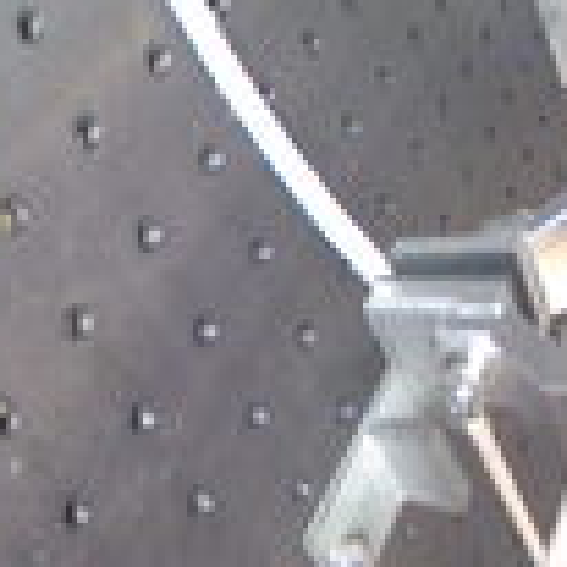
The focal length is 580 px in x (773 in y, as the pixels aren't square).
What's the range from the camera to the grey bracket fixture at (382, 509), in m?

0.191 m.

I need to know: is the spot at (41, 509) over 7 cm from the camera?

Yes.

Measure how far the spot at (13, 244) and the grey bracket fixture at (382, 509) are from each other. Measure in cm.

13.4 cm.

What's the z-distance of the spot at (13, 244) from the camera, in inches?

4.8 in.

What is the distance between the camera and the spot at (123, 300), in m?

0.138 m.

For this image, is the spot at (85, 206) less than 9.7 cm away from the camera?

No.

